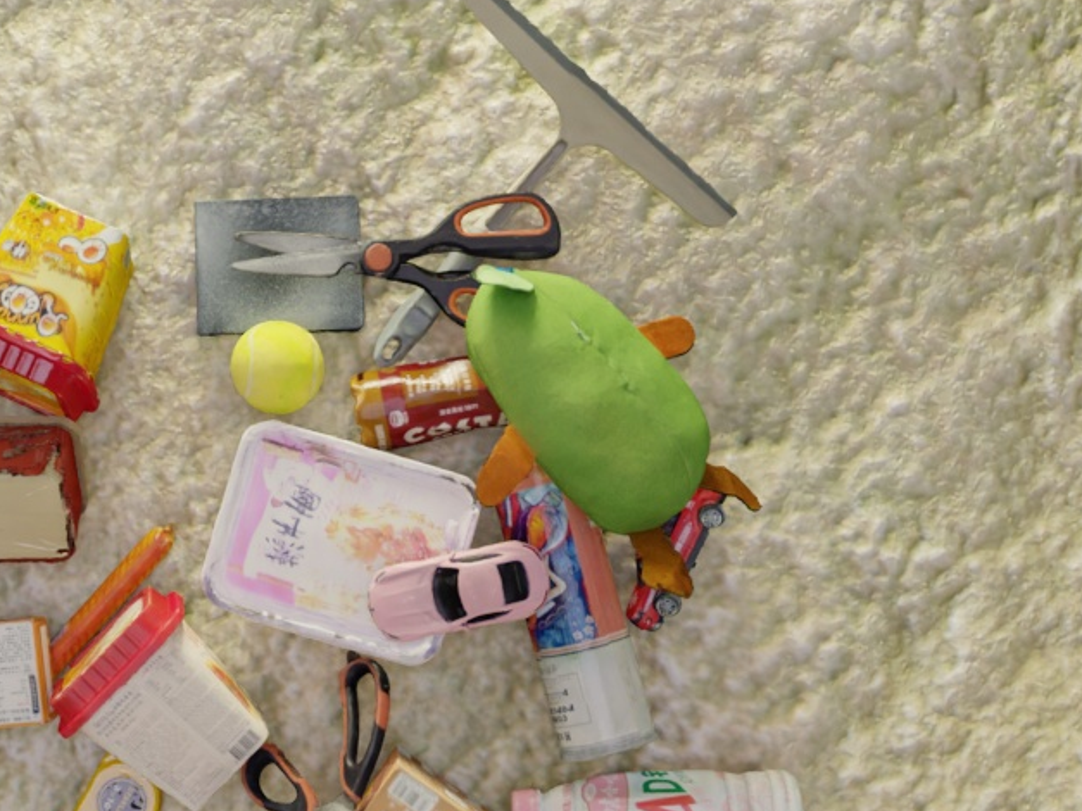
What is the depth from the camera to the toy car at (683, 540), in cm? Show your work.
Edge pixels: (710, 490), (640, 630)
Actual size across the view ≈ 11.0 cm
Size in pixels = √((710 - 640)² + (630 - 490)²) = 157 px
Focal length ≈ 1580 px
Distance = focal length · actual size / size in pixels = 1580 · 11.0 / 157 = 110.7 cm
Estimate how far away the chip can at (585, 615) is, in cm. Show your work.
Edge pixels: (536, 471), (612, 754)
Actual size across the view ≈ 20.4 cm
Size in pixels = √((612 - 536)² + (754 - 471)²) = 293 px
Distance = focal length · actual size / size in pixels = 1580 · 20.4 / 293 = 110.0 cm
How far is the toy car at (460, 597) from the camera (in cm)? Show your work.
Edge pixels: (369, 609), (553, 574)
Actual size across the view ≈ 12.5 cm
Size in pixels = √((553 - 369)² + (609 - 574)²) = 187 px
Distance = focal length · actual size / size in pixels = 1580 · 12.5 / 187 = 105.6 cm
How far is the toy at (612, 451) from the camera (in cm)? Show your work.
Edge pixels: (477, 270), (689, 595)
Actual size across the view ≈ 25.4 cm
Size in pixels = √((689 - 477)² + (595 - 270)²) = 388 px
Distance = focal length · actual size / size in pixels = 1580 · 25.4 / 388 = 103.4 cm
